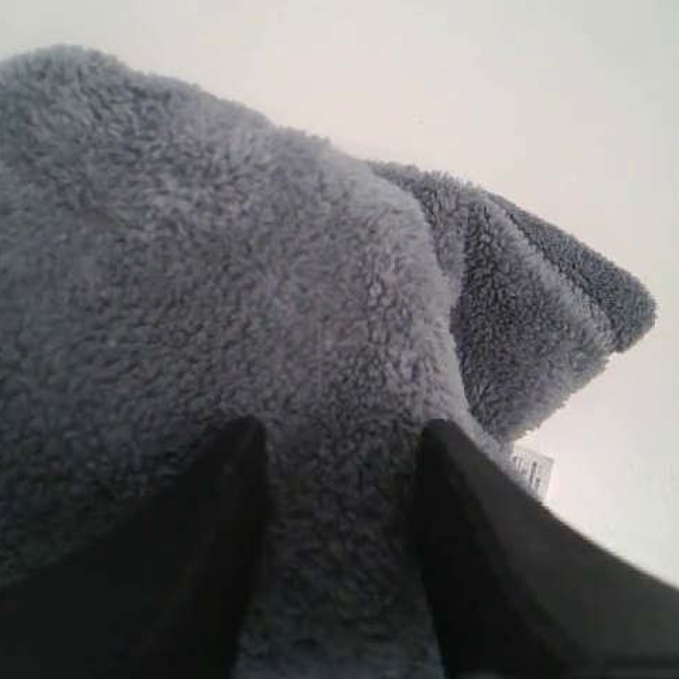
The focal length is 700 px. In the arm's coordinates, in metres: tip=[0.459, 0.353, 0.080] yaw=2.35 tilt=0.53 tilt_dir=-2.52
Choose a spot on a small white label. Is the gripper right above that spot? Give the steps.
Small white label: at (532, 471)
Going straight down, the gripper lands at: (341, 507)
Offset right in the picture: about 0.023 m
Offset up in the picture: about 0.009 m
Picture right, in the arm's axes = (cos(yaw), sin(yaw)) = (cos(2.35), sin(2.35)) = (-0.703, 0.711)
Picture up, in the arm's axes = (-sin(yaw), cos(yaw)) = (-0.711, -0.703)
Move = offset right * picture right + offset up * picture up = 0.023 * (-0.703, 0.711) + 0.009 * (-0.711, -0.703) = (-0.023, 0.010) m
Target = tip + move = (0.459, 0.353) + (-0.023, 0.010) = (0.436, 0.363) m
Length of the move = sqrt((-0.023)^2 + 0.010^2) = 0.025 m
Lined up (within 0.02 m)? 0.025 >= 0.02, so no
